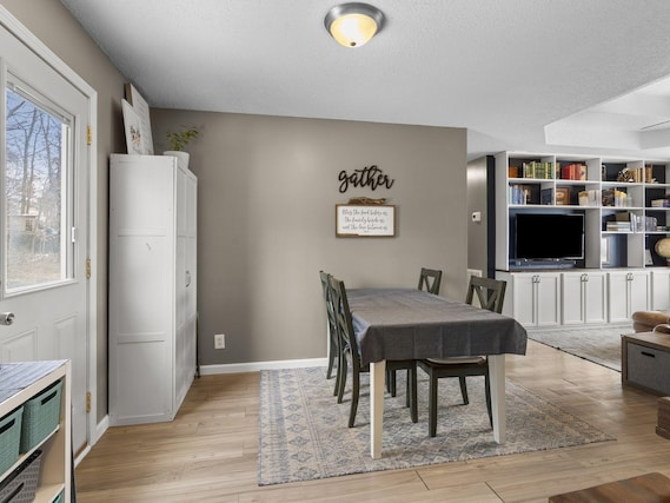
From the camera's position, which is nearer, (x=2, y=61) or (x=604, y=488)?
(x=604, y=488)

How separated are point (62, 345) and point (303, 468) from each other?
140 centimetres

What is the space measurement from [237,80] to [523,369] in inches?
137

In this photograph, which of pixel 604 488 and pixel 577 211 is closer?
pixel 604 488

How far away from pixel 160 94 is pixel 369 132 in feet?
6.11

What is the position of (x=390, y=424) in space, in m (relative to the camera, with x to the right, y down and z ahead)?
(0.35, 1.11, 2.53)

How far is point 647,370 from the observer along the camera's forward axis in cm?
307

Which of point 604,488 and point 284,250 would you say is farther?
point 284,250

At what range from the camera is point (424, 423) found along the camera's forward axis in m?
2.54

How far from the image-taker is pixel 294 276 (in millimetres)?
3708

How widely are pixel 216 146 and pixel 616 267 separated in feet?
18.1

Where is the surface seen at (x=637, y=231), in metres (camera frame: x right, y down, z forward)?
(4.23, -0.28, 5.52)

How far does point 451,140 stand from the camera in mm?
4033

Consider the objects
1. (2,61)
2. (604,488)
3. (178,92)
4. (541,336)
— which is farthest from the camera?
(541,336)

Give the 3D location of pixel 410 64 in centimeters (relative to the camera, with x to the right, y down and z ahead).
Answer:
(50, -125, 264)

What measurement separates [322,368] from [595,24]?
10.5 feet

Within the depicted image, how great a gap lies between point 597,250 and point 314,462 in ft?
16.6

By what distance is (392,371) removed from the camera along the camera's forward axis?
290 centimetres

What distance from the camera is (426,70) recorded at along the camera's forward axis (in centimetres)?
273

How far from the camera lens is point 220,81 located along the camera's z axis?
2.92 metres

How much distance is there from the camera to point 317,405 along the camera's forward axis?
9.32ft

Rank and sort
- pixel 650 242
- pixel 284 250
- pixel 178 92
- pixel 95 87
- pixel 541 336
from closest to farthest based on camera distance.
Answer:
1. pixel 95 87
2. pixel 178 92
3. pixel 284 250
4. pixel 541 336
5. pixel 650 242

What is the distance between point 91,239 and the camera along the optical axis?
2319mm
